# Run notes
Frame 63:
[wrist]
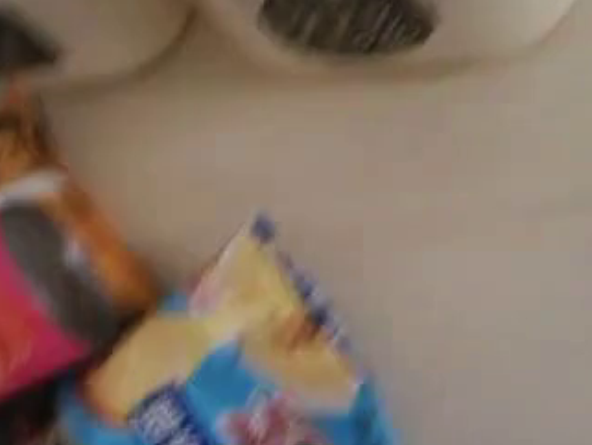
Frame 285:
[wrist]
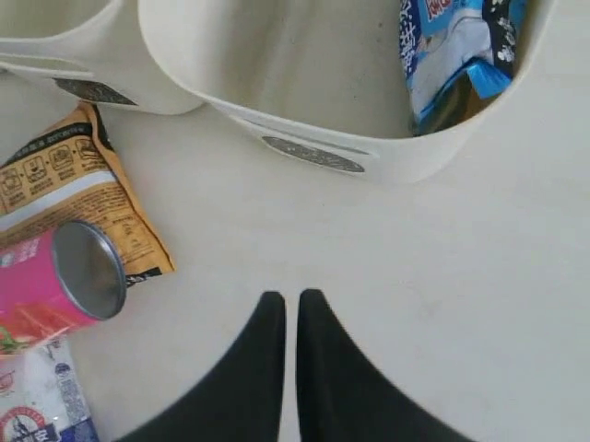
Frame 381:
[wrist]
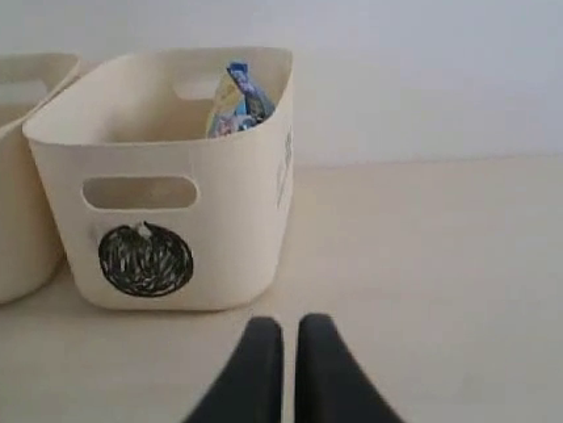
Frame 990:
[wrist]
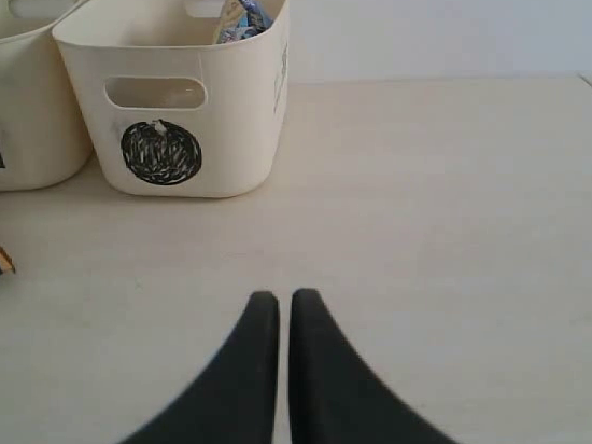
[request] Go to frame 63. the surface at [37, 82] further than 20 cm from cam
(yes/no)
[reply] Yes
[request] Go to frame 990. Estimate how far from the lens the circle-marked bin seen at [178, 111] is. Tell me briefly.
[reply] The circle-marked bin seen at [178, 111] sits about 41 cm away.
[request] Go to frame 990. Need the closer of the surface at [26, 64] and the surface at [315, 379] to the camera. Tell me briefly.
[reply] The surface at [315, 379].
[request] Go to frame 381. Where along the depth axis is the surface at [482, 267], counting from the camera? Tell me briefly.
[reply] 52 cm.
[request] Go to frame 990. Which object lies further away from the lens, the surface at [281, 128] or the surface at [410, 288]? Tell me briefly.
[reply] The surface at [281, 128], it's more distant.
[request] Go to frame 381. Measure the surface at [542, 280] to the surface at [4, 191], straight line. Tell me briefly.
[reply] 40 cm
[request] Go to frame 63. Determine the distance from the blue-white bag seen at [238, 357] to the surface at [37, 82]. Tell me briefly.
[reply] Around 19 cm.
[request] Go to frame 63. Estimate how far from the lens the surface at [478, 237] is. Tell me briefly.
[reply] About 37 cm.
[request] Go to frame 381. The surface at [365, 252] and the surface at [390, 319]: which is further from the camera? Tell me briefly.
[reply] The surface at [365, 252] lies farther out.
